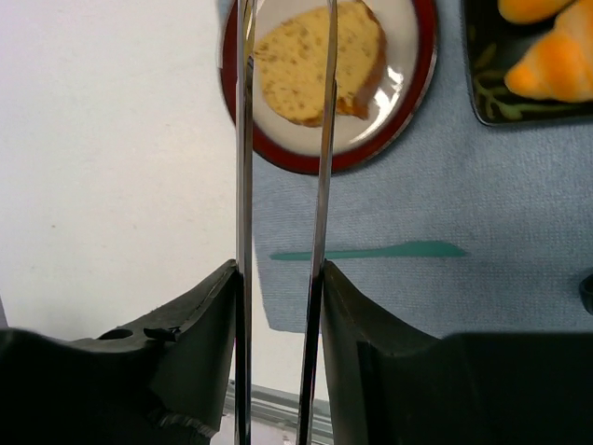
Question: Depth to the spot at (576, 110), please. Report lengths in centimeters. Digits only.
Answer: 23.6

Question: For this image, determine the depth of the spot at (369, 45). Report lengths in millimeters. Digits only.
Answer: 277

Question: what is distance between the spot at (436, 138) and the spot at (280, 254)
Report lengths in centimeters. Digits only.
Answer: 19.1

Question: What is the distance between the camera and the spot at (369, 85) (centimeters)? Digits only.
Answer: 29.4

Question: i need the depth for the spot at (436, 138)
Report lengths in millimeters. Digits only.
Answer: 294

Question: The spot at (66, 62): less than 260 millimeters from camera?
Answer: nope

